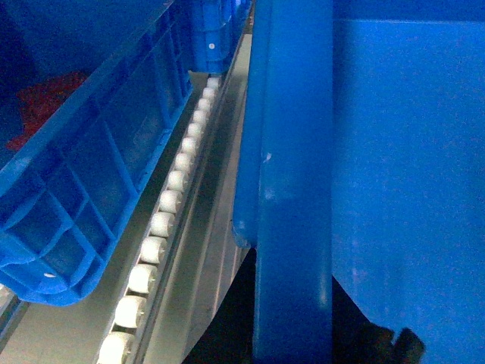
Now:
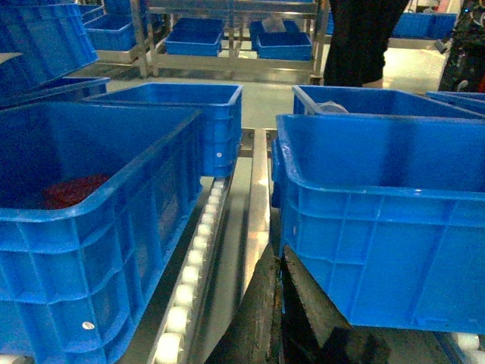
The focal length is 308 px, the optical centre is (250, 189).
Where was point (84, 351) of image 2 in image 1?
[53, 292]
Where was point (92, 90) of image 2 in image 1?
out of view
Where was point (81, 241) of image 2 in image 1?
[2, 225]
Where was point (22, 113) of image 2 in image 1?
out of view
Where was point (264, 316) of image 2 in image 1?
on the gripper
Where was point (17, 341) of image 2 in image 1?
out of view
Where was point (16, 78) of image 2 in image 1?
out of view
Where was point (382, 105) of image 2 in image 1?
out of view
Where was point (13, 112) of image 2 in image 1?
out of view
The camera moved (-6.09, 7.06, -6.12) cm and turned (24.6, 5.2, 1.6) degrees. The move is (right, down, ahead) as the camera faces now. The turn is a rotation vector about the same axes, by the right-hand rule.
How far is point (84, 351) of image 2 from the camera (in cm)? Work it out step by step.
Match in image 1: (53, 292)
Lens distortion: small
Corrected for the turn = (53, 292) rotated by (-24.6, -5.2, -1.6) degrees = (-57, 505)
Disparity in y = 505 - 351 = 154 px
Pixels from centre = 505 - 189 = 316 px
Depth = (focal length * move down - pixels from centre * move ahead) / disparity = (308 * 7.06 - 316 * (-6.12)) / 154 = (2174.48 - (-1933.92)) / 154 = 4108.4 / 154 = 26.7 cm
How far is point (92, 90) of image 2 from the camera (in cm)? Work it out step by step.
Match in image 1: out of view, so can't triangulate
Depth by eye ≈ 89.6 cm
